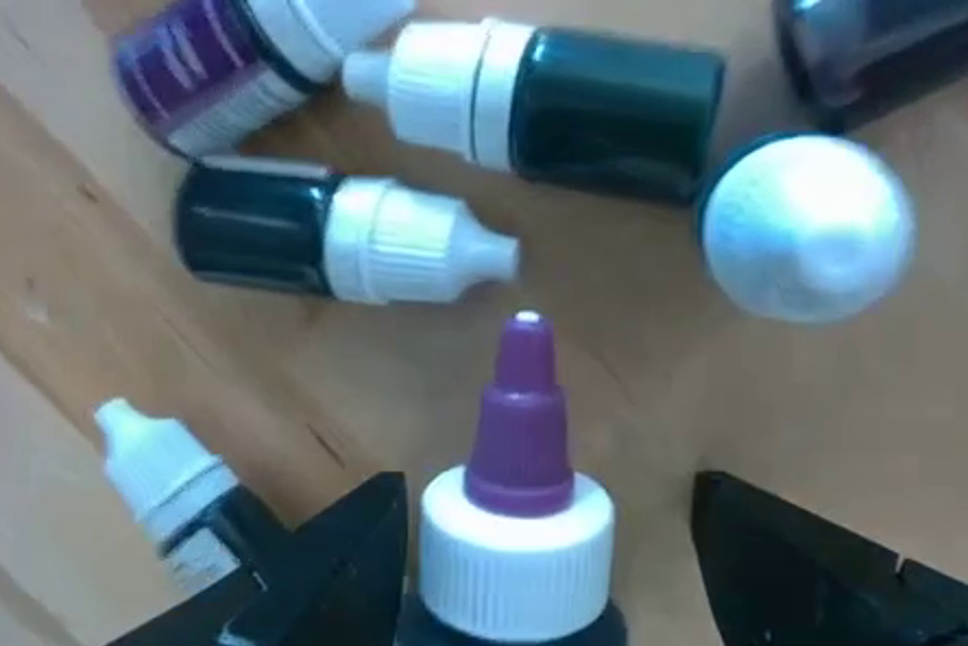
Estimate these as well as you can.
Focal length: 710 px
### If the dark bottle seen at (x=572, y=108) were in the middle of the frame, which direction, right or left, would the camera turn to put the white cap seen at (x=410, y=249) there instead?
Left.

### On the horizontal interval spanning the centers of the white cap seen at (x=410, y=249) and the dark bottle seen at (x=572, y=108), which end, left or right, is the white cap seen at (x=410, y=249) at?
Left.

